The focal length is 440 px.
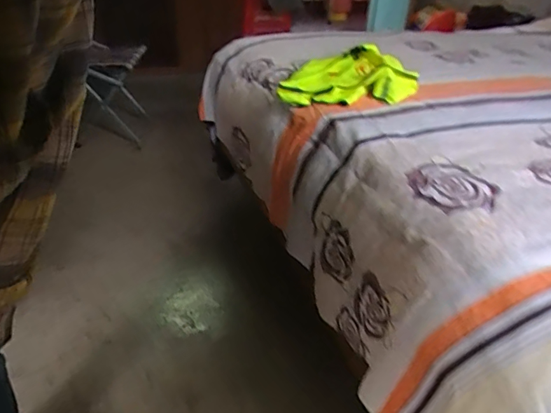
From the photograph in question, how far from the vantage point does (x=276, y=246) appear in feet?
5.352

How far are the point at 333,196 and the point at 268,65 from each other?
648mm

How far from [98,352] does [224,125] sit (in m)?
0.811

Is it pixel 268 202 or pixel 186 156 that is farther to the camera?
pixel 186 156

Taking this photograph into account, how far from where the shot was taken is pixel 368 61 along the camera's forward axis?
122.9 cm

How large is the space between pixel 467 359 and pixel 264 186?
79.3 cm

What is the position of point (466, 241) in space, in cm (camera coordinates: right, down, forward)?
(26.6, 4.9, 61.8)

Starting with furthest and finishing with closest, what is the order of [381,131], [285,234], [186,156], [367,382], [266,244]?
[186,156] > [266,244] > [285,234] > [381,131] > [367,382]

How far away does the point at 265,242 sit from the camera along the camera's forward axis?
1.694 meters

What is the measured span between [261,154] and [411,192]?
61.1cm

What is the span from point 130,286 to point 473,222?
1.135m

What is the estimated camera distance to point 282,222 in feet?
3.747

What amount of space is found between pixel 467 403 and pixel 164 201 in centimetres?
172.0

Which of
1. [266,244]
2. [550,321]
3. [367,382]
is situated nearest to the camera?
[550,321]

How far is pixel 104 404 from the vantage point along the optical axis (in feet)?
3.465

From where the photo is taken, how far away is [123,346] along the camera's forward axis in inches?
48.45

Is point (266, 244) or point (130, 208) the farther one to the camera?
point (130, 208)

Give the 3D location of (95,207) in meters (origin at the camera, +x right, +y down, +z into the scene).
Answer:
(-0.847, 0.004, 2.090)

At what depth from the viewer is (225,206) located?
1.973m

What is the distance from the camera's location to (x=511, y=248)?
60.5 cm

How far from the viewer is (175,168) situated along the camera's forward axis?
2217mm

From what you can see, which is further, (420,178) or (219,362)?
(219,362)

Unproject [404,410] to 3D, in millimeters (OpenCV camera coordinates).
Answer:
(199, 315, 685)
